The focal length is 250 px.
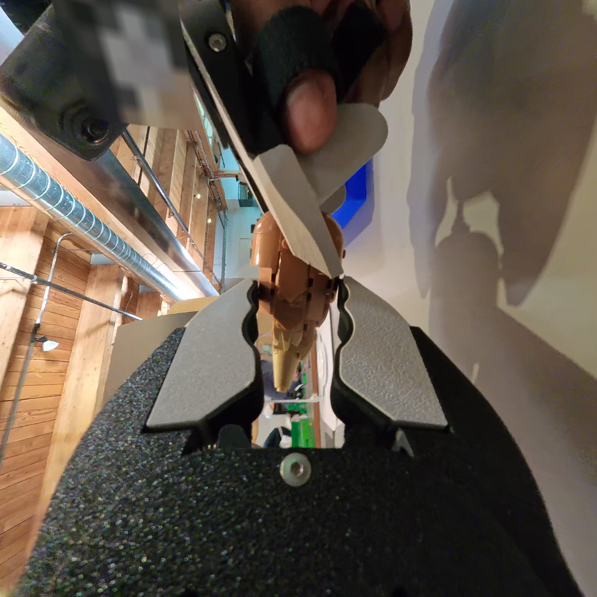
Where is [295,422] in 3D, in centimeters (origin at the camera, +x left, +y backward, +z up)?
(2.1, -196.4, -97.4)

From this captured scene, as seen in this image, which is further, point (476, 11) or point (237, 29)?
point (476, 11)

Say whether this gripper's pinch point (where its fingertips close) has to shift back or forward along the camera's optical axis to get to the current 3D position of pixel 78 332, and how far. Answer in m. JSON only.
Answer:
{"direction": "forward", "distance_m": 3.036}

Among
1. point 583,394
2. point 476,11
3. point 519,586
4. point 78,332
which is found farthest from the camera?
point 78,332

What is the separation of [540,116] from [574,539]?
0.151 meters

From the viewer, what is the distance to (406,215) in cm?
19.3

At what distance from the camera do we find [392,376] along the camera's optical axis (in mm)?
73

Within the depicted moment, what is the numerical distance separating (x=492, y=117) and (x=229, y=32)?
4.64 inches

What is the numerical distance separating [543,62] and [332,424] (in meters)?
0.471

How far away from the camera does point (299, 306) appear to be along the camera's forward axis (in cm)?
12.3

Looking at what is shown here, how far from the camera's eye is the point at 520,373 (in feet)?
0.342

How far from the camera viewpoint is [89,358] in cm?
309.7

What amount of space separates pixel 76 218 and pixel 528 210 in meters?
3.002

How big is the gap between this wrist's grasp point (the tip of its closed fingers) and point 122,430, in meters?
0.102

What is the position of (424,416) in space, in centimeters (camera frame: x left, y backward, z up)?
(-3.2, -6.3, -3.0)

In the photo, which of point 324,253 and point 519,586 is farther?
point 324,253

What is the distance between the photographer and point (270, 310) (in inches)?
5.02

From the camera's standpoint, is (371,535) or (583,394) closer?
(371,535)

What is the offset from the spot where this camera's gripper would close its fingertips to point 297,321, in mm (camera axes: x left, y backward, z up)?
(0, 19, -21)

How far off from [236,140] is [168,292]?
4.506m

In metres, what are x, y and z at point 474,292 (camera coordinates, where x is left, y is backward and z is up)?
(-0.090, -0.127, 0.003)

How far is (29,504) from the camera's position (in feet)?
8.229

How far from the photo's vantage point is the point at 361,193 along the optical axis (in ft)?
0.903

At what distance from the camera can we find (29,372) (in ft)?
8.433

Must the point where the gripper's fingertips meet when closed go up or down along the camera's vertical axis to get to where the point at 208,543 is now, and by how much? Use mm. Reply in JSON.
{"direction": "down", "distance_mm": 49}

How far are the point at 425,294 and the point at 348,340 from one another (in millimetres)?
107

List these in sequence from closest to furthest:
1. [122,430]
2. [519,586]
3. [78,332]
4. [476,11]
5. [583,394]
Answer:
[519,586] → [122,430] → [583,394] → [476,11] → [78,332]
